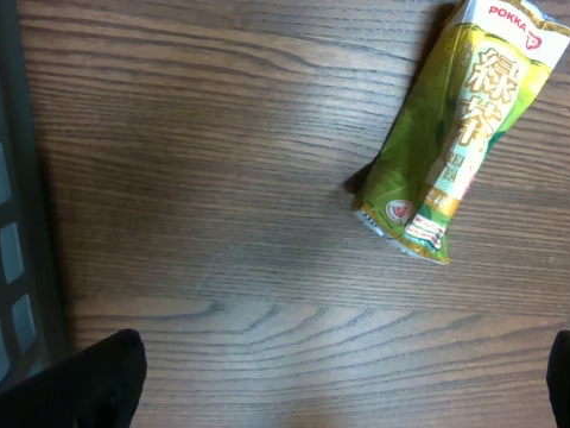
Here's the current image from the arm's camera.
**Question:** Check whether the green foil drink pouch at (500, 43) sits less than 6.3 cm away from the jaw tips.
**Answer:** Nope

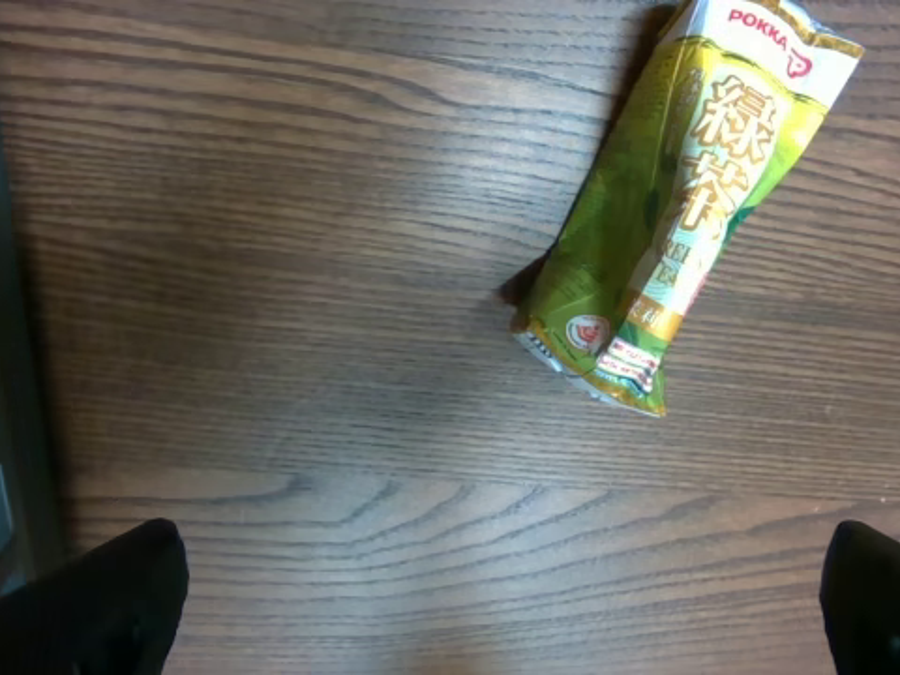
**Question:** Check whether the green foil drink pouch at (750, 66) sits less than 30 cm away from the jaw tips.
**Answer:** Yep

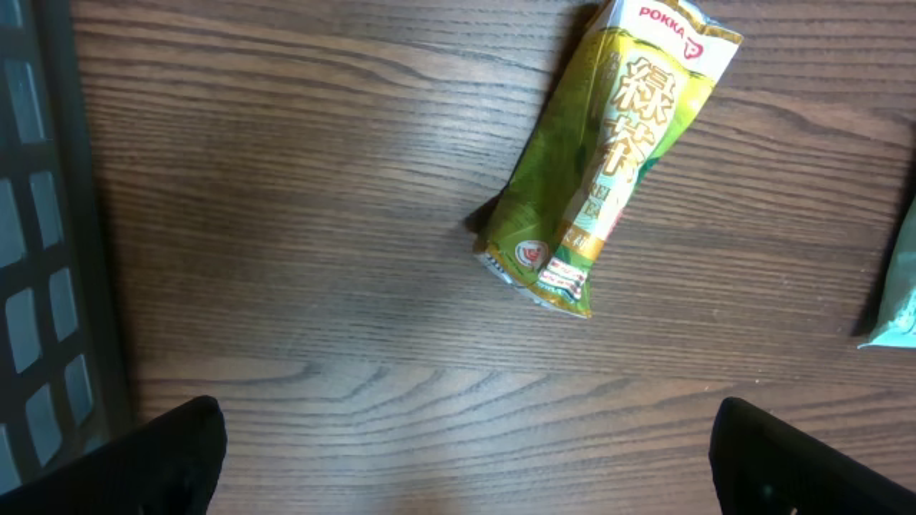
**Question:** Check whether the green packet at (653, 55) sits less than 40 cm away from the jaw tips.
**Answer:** Yep

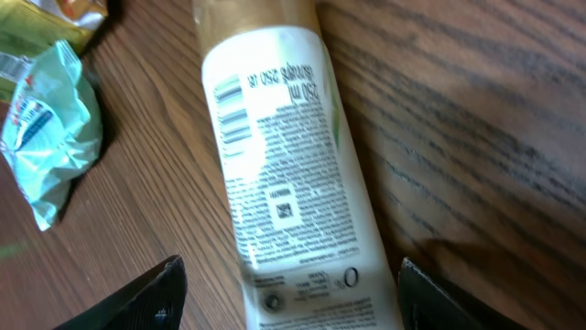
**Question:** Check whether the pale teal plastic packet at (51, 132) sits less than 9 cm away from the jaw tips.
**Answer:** Nope

